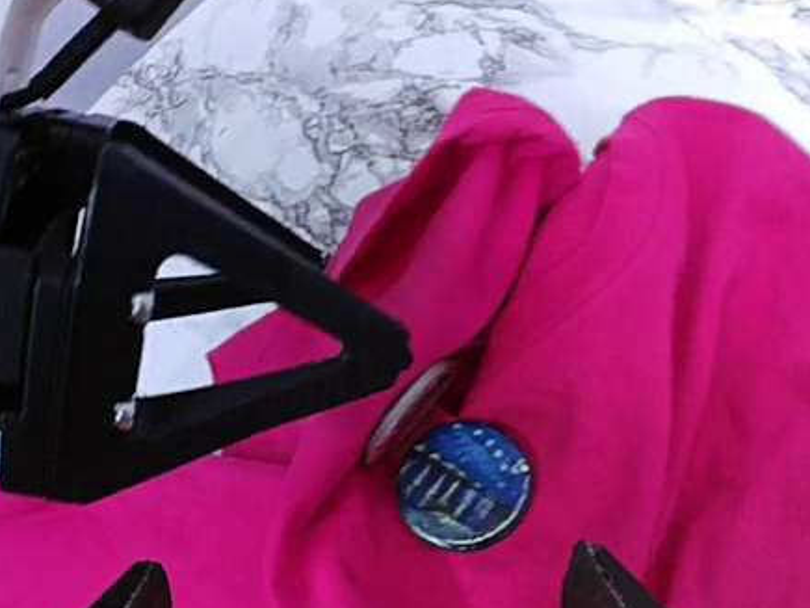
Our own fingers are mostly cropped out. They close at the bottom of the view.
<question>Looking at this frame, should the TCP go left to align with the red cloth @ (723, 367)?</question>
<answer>no</answer>
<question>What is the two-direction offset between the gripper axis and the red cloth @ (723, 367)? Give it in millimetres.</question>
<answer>125 right, 27 down</answer>
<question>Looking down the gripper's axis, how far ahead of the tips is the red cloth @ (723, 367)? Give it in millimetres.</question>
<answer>96</answer>
